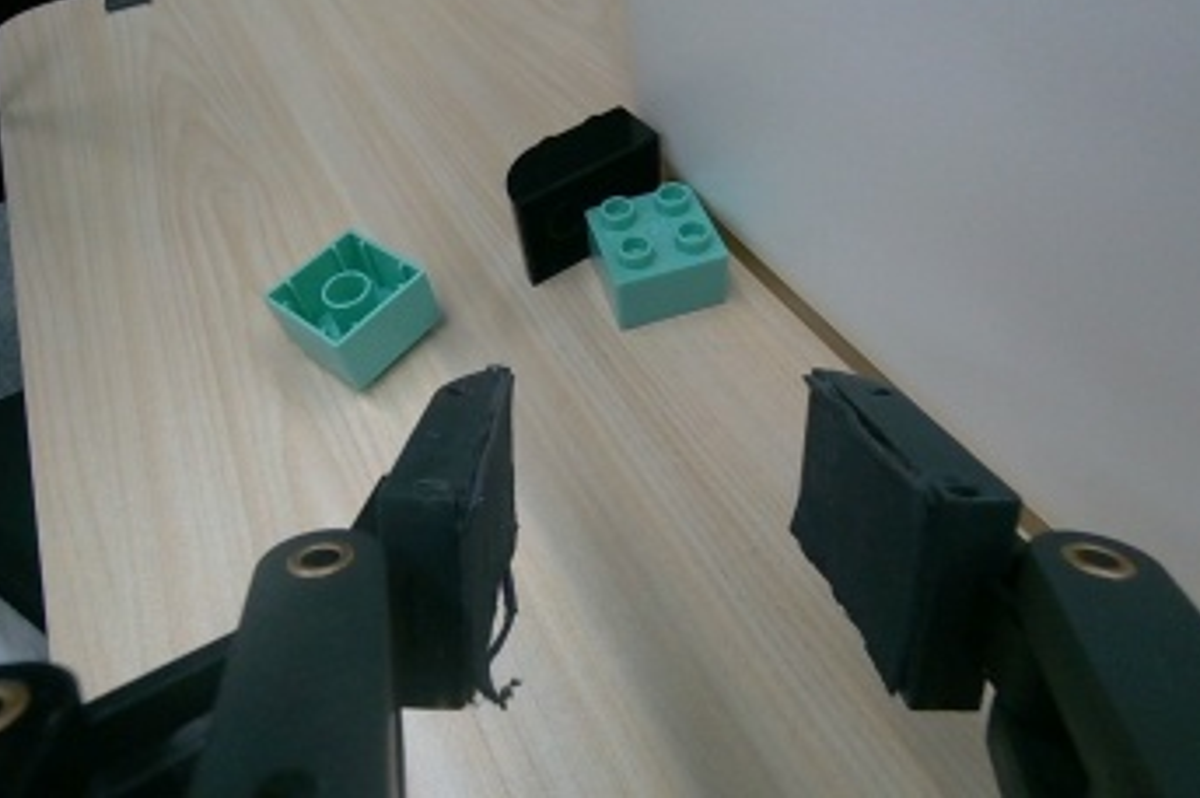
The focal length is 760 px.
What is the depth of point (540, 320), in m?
0.22
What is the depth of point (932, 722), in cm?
14.6
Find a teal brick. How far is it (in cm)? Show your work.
Location: (659, 250)
Edge pixels: (600, 269), (718, 236)
Span in the image = sqrt((718 - 600)^2 + (269 - 236)^2) = 123 px
Physical span: about 3.2 cm
Depth = focal length * physical span / span in the image = 760 * 3.2 / 123 = 19.8 cm
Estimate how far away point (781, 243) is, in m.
0.19
